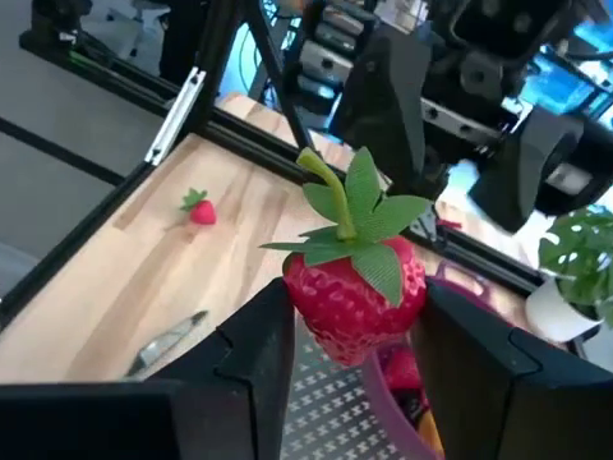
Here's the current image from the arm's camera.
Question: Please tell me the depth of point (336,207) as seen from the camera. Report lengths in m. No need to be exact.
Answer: 0.10m or so.

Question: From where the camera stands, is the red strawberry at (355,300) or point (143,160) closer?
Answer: Should be the red strawberry at (355,300).

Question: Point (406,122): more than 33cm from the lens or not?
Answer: No.

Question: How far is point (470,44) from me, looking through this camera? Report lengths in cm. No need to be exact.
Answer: It's 22cm away.

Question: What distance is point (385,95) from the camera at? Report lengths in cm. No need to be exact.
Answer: About 19cm from the camera.

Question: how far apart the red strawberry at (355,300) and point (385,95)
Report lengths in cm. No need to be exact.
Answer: That's roughly 13cm.

